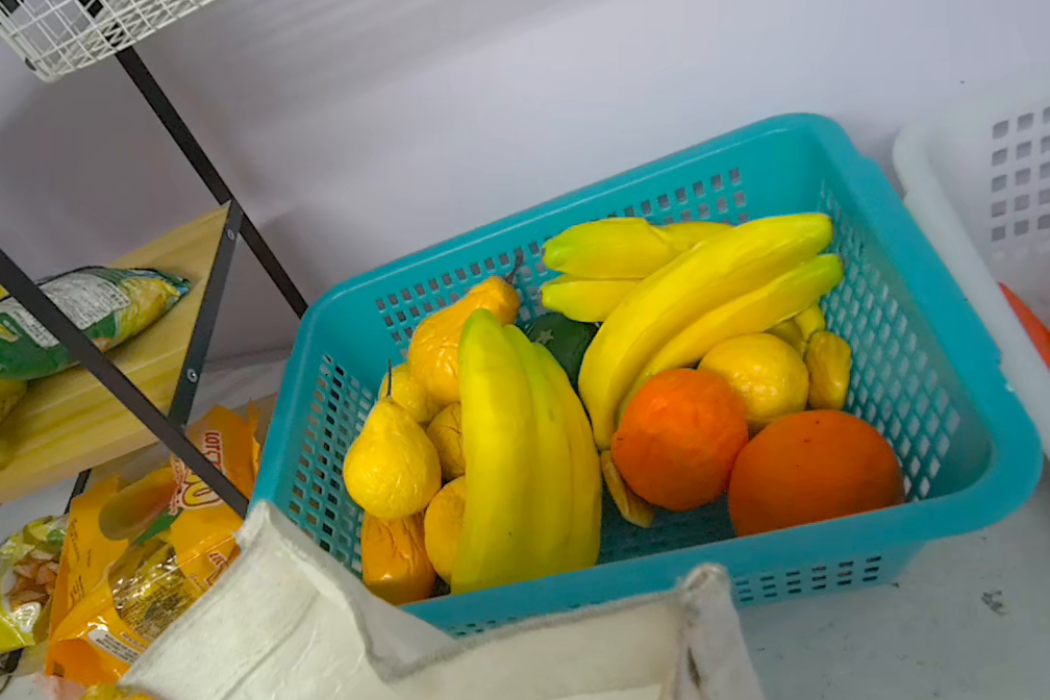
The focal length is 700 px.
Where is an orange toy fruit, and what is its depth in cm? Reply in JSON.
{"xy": [682, 430], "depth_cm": 34.7}
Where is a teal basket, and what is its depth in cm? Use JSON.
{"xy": [932, 391], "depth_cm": 29.2}
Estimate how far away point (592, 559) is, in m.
0.370
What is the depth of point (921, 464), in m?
0.303
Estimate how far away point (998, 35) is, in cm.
37.8
